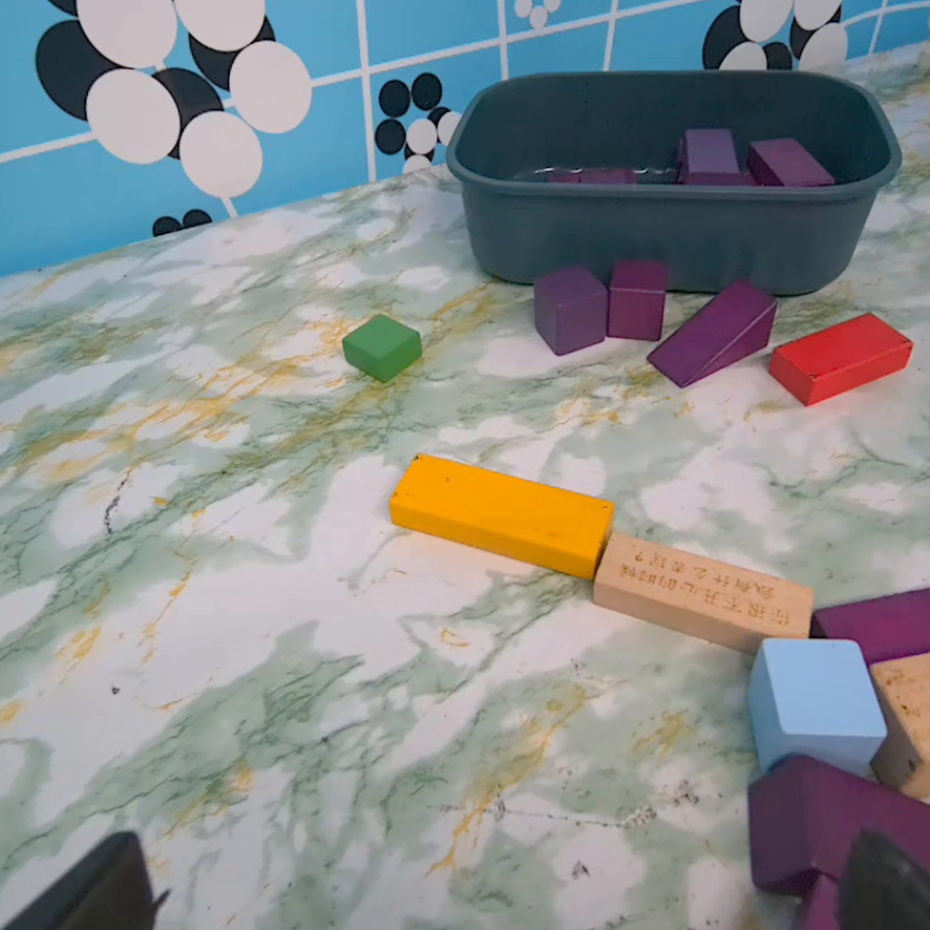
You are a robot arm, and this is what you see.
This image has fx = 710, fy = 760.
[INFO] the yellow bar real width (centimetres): 3.2
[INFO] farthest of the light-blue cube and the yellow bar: yellow bar
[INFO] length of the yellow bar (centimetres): 9.0
